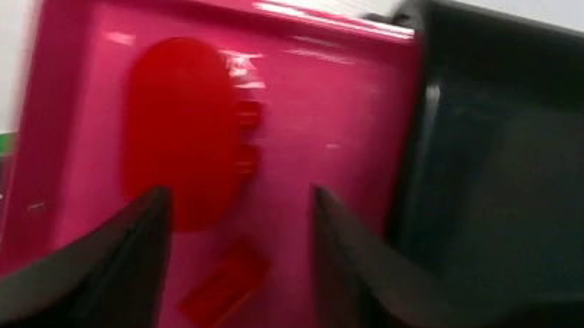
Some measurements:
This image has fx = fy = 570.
1. Starting from the large red brick at <188, 135>, which way in the image do you go to reach the pulled-out magenta drawer at <75, 70>: up or down? Format: JSON
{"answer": "up"}
2. Check this for me: is the small red brick at <224, 288> narrower than 3 cm? Format: JSON
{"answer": true}
3. Does the pulled-out magenta drawer at <75, 70> appear to the left or to the right of the large red brick at <188, 135> in the frame? Format: JSON
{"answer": "left"}
4. To reach the small red brick at <224, 288>, which way would the pulled-out magenta drawer at <75, 70> need to slide across the image, right or left? Format: JSON
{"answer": "right"}
5. Relative to the photo, should the small red brick at <224, 288> be pushed down or up so it arrives at the pulled-out magenta drawer at <75, 70>? Format: JSON
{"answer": "up"}
